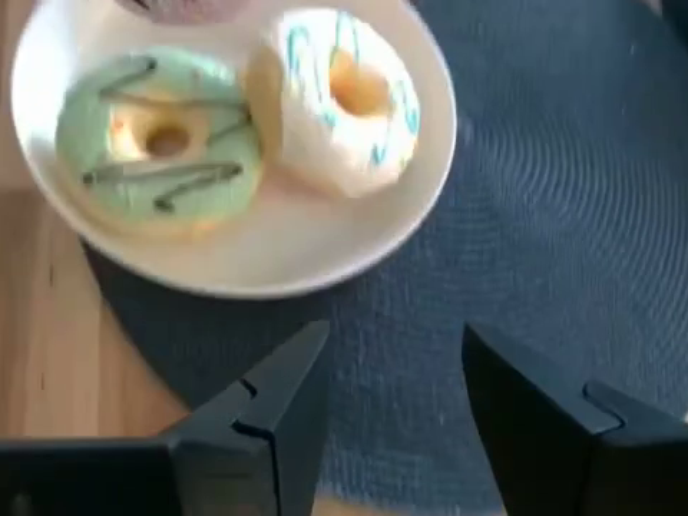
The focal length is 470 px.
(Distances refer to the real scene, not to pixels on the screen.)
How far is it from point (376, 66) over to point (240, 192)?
8.6 centimeters.

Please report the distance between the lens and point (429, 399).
21.1 centimeters.

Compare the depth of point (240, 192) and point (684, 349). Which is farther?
Point (684, 349).

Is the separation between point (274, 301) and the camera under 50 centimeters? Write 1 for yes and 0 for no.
1

